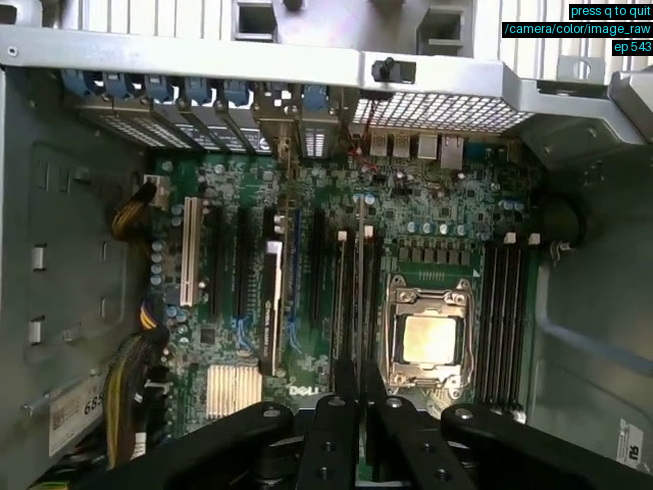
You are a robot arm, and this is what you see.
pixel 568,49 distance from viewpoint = 35.4 cm
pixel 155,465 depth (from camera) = 7.8 cm
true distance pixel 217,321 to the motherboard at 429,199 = 20.1 cm
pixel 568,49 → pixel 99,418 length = 48.3 cm
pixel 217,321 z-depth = 33.0 cm
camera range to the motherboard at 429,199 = 33.3 cm
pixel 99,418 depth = 27.6 cm
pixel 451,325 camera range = 33.0 cm
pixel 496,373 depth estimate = 33.9 cm
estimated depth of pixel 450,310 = 33.1 cm
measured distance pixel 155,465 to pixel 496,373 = 32.2 cm
